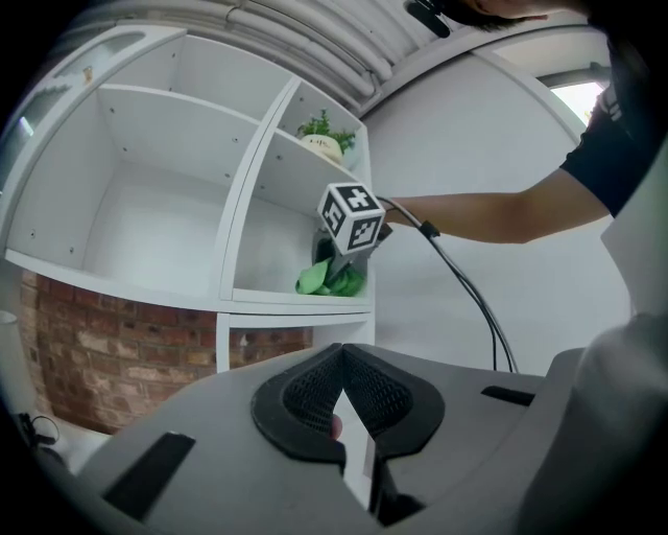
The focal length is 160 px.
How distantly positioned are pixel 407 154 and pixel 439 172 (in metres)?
0.240

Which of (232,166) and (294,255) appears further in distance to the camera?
(294,255)

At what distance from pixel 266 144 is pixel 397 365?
1.126 ft

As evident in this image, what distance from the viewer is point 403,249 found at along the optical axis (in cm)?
66.7

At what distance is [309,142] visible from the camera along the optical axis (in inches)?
12.14

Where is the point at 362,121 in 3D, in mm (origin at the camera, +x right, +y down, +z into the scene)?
(206, -1184, 1019)

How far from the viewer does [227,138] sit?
9.04 inches

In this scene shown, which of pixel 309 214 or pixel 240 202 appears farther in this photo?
pixel 309 214

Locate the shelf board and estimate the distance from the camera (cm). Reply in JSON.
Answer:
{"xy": [282, 297], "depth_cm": 21.9}

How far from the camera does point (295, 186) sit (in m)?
0.397

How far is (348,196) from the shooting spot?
0.671 feet

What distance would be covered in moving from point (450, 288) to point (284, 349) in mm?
623

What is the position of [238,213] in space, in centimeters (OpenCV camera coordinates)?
(-13.6, -7.2, 19.0)

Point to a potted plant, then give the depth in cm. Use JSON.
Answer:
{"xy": [326, 136], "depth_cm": 32.7}

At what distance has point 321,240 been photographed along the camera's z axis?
12.15 inches

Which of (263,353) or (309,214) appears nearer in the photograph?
(263,353)

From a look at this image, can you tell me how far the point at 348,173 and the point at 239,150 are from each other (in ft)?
0.844

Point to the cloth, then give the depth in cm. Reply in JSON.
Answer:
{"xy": [313, 278], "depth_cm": 30.3}

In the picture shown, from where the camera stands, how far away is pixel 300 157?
0.986 feet

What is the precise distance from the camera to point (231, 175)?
1.098 feet
